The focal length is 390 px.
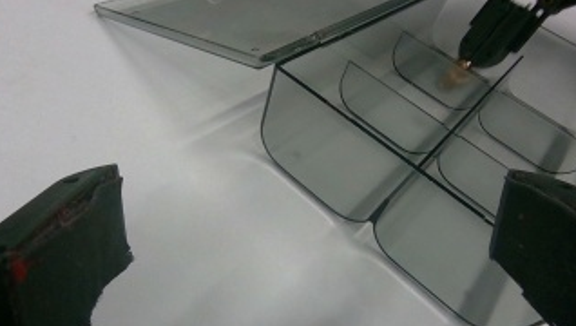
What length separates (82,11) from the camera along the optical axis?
213 millimetres

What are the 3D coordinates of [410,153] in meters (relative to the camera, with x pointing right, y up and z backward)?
(0.061, 0.005, -0.199)

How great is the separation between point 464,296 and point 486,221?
1.41 inches

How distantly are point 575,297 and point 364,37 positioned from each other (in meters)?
0.15

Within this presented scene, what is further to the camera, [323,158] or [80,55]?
[80,55]

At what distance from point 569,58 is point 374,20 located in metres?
0.13

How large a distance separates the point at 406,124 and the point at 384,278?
0.10 meters

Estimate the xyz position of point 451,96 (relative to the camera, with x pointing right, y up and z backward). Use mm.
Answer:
(100, 40, -245)

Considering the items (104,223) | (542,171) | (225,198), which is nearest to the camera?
(104,223)

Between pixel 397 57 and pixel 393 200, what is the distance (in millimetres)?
141

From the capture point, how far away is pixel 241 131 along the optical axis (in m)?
0.18

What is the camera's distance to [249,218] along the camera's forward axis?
152mm

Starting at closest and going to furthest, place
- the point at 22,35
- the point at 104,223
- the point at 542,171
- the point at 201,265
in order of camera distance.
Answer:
the point at 104,223 → the point at 201,265 → the point at 22,35 → the point at 542,171

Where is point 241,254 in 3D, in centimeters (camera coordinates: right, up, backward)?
(-1.7, -3.3, -14.1)

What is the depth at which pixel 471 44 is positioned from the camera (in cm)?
23.6

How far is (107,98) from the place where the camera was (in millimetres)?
175

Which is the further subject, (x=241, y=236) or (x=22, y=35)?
(x=22, y=35)

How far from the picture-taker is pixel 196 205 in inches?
5.89

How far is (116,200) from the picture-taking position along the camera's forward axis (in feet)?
0.28

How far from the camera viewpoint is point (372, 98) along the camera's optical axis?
0.22m

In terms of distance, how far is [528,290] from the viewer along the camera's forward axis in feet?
0.27

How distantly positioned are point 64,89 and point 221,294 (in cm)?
11.7
